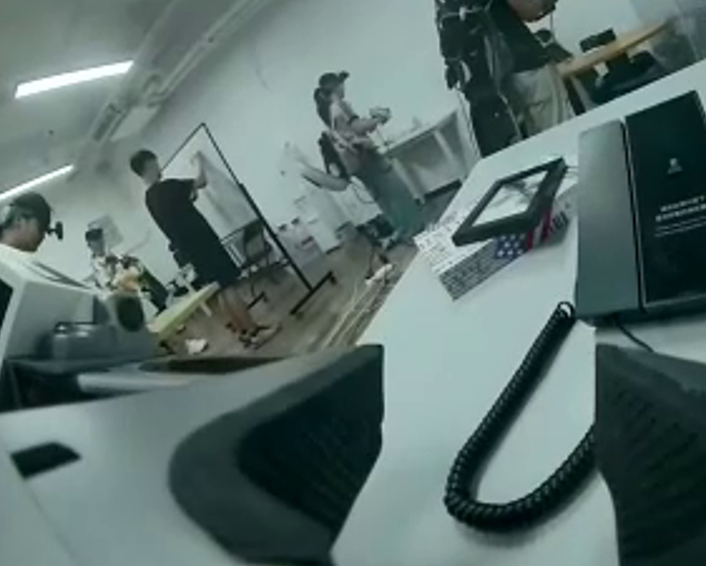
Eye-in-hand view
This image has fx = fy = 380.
Prompt: What's the range from the camera to the telephone at 669,202, in centimetres?
Response: 19.8

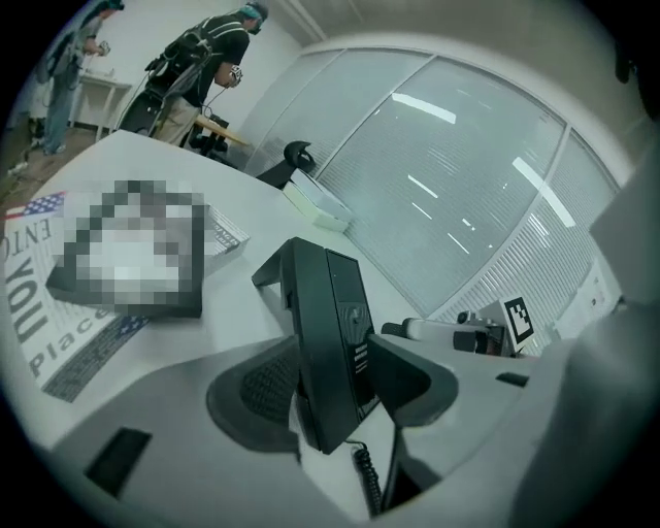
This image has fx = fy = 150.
Prompt: What's the range from the camera to the point at 333,219, in centimetres?
Response: 70.3

